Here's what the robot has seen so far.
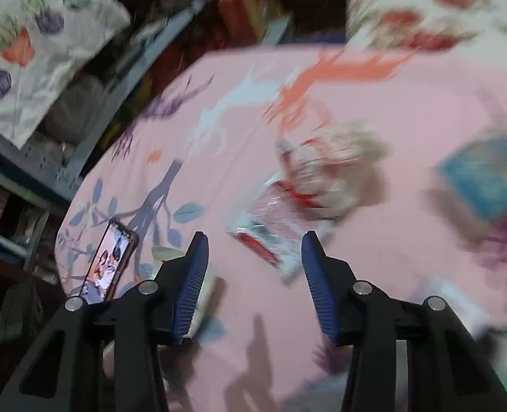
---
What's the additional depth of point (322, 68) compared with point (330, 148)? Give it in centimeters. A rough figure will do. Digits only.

15

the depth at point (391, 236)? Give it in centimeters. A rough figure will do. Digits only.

18

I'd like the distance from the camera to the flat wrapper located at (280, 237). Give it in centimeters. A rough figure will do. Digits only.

22

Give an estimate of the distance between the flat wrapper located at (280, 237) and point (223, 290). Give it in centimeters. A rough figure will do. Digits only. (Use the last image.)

7

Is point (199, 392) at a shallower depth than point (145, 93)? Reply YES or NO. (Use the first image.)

YES

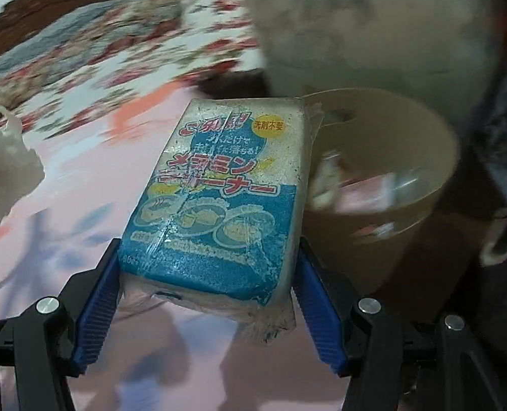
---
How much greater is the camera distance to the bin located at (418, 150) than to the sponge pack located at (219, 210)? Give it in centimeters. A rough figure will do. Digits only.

21

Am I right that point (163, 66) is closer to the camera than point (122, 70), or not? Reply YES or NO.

YES

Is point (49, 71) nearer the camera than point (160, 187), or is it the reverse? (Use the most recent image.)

point (160, 187)

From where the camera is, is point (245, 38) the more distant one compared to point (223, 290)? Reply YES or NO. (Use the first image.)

YES

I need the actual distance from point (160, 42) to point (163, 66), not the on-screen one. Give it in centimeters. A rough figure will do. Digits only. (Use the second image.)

43

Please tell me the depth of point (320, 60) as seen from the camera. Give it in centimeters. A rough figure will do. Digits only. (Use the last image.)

44

